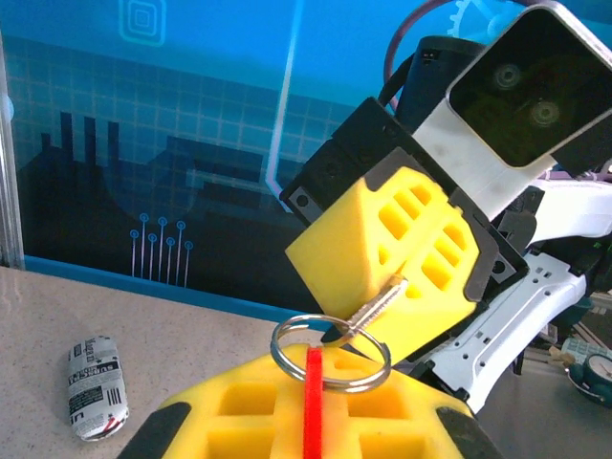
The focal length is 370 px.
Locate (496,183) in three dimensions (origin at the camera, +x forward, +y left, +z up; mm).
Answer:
(157, -81, 19)

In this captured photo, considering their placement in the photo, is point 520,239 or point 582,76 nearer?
point 582,76

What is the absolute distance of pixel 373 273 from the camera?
0.296 feet

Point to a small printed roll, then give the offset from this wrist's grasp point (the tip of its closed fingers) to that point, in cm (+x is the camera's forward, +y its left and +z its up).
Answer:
(96, 387), offset (35.8, 25.8, -16.0)

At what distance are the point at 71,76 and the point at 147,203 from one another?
24.5 cm

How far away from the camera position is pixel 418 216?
115 millimetres

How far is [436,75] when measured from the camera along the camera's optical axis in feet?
0.67

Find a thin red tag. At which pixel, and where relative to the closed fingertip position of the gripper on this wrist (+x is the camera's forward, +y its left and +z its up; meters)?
[313,406], offset (-0.031, 0.000, 0.005)

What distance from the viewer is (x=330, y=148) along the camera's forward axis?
0.529 feet

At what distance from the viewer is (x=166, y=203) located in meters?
0.70

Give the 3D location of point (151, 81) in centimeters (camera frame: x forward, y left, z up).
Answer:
(62.4, 26.1, 24.8)

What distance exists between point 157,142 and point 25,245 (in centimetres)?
37.7

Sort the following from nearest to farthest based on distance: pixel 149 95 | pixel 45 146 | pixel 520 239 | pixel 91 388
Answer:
pixel 520 239 < pixel 91 388 < pixel 149 95 < pixel 45 146

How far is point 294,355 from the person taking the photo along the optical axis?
82 mm

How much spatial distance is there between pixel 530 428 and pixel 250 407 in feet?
2.23

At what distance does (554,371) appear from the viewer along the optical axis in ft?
2.37

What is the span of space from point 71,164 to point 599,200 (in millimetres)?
799

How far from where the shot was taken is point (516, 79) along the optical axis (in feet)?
0.41

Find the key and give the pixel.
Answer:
(380, 304)

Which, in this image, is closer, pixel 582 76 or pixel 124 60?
pixel 582 76

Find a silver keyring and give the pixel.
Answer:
(330, 355)
